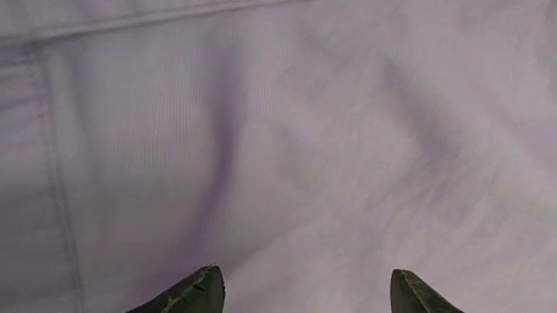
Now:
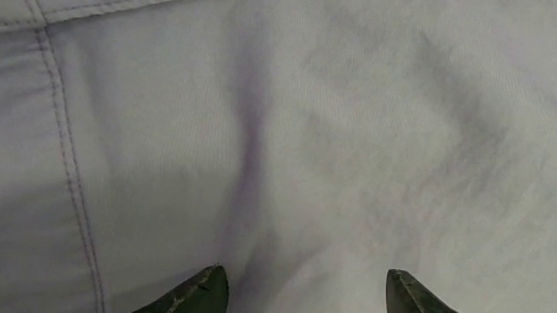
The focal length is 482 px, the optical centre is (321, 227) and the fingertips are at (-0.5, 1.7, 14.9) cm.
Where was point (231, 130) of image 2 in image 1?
[206, 141]
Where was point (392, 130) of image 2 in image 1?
[358, 143]
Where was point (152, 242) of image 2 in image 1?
[130, 244]
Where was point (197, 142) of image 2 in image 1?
[174, 152]
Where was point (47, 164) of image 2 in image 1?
[31, 171]
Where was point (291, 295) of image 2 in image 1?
[258, 293]
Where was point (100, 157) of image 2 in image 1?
[83, 164]
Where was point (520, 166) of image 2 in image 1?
[475, 179]
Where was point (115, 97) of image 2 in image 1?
[98, 108]
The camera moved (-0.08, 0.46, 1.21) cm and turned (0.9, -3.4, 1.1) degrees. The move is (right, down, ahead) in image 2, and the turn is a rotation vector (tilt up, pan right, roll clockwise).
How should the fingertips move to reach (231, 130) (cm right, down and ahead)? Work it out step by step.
In image 1: (206, 141)
Lens distortion: small
Without the rotation = (206, 141) rotated by (-0.9, 3.4, -1.1) degrees = (235, 152)
Parallax in y = 152 − 130 = 22 px
Pixels from centre = 152 − 227 = -75 px
Depth = (focal length × move down − pixels from centre × move ahead) / parallax = (482 × 0.46 − (-75) × 1.21) / 22 = (221.72 − (-90.75)) / 22 = 312.47 / 22 = 14.2 cm
Right of the camera = (x − centre x) × depth / focal length = (231 − 321) × 14.2 / 482 = -2.7 cm
Down from the camera = (y − centre y) × depth / focal length = (130 − 227) × 14.2 / 482 = -2.9 cm
Offset = (right, down, depth) − fingertips = (-2.7, -2.9, 14.2) − (-0.5, 1.7, 14.9) = (-2.2, -4.6, -0.7) cm
Would the fingertips close on that exact spot? no
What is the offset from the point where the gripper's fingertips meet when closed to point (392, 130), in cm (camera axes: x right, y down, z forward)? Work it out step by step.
In image 1: (358, 143)
Lens distortion: small
Without the rotation = (358, 143) rotated by (-0.9, 3.4, -1.1) degrees = (385, 149)
Parallax in y = 149 − 130 = 19 px
Pixels from centre = 149 − 227 = -78 px
Depth = (focal length × move down − pixels from centre × move ahead) / parallax = (482 × 0.46 − (-78) × 1.21) / 19 = (221.72 − (-94.38)) / 19 = 316.1 / 19 = 16.6 cm
Right of the camera = (x − centre x) × depth / focal length = (392 − 321) × 16.6 / 482 = 2.4 cm
Down from the camera = (y − centre y) × depth / focal length = (130 − 227) × 16.6 / 482 = -3.3 cm
Offset = (right, down, depth) − fingertips = (2.4, -3.3, 16.6) − (-0.5, 1.7, 14.9) = (2.9, -5.0, 1.7) cm
Would the fingertips close on that exact spot? no
